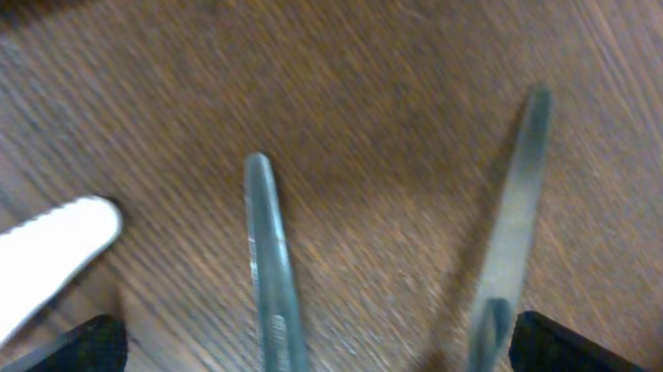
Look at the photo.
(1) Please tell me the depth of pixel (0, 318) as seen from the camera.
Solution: 3.5 inches
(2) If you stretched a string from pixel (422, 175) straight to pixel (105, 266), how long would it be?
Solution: 3.3 inches
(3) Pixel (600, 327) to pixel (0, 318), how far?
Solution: 6.7 inches
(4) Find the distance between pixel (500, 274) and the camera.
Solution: 4.9 inches
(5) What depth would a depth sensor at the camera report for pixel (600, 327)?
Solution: 5.3 inches
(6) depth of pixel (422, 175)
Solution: 4.6 inches
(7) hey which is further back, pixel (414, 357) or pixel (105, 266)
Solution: Pixel (414, 357)
